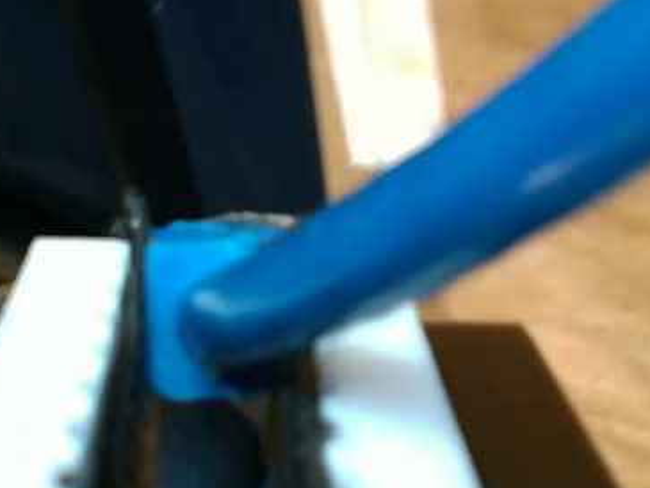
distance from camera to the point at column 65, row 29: 48.9 cm
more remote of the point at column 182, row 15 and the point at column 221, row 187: The point at column 221, row 187
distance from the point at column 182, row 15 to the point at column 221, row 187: 11.7 cm
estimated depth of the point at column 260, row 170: 56.6 cm
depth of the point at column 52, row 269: 9.8 cm
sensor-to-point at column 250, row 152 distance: 56.3 cm
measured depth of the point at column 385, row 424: 7.9 cm
